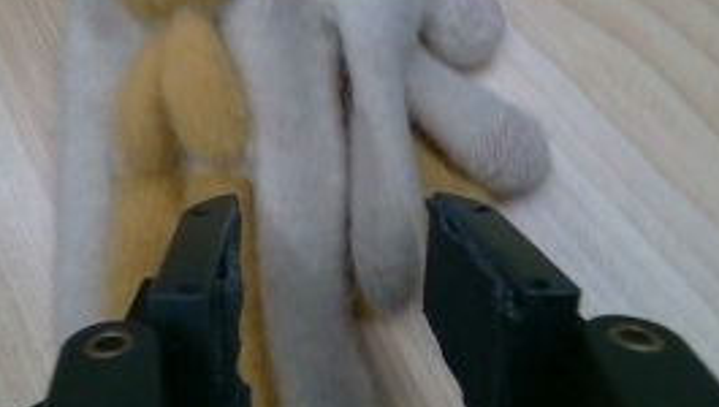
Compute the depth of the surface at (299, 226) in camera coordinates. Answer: 126 mm
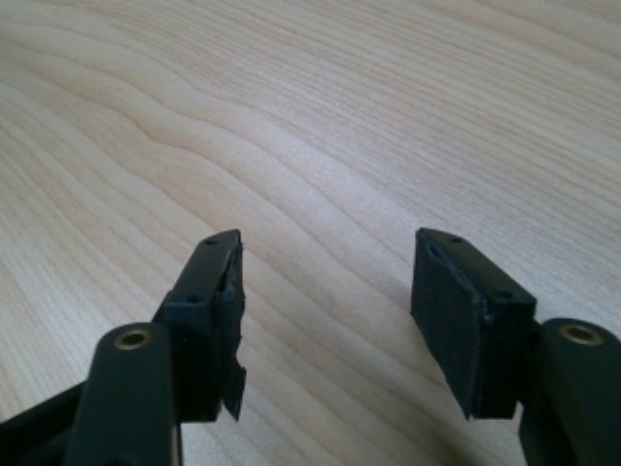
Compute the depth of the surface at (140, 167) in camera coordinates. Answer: 155 mm
